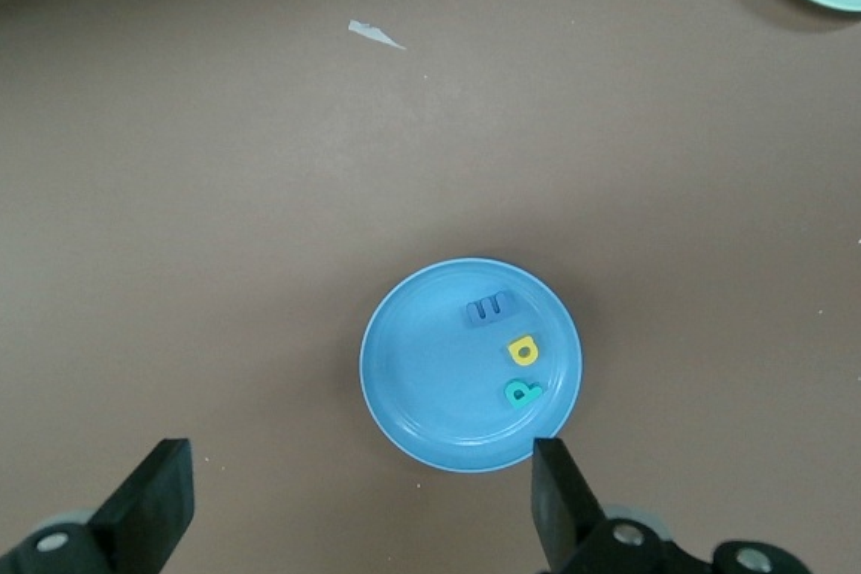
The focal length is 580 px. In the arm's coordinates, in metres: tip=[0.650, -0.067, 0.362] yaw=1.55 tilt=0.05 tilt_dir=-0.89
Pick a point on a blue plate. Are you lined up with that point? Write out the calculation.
Blue plate: at (471, 357)
Spot straight below the gripper: (406, 251)
Error right in the image ≈ 0.058 m
Error up in the image ≈ -0.098 m
Image right, in the arm's axes = (cos(yaw), sin(yaw)) = (cos(1.55), sin(1.55)) = (0.021, 1.000)
Image up, in the arm's axes = (-sin(yaw), cos(yaw)) = (-1.000, 0.021)
Move = error right * image right + error up * image up = 0.058 * (0.021, 1.000) + (-0.098) * (-1.000, 0.021) = (0.099, 0.056) m
Goal = tip + move = (0.650, -0.067) + (0.099, 0.056) = (0.749, -0.011) m
Distance to move = sqrt(0.099^2 + 0.056^2) = 0.114 m
Lined up (within 0.02 m)? 0.114 >= 0.02, so no
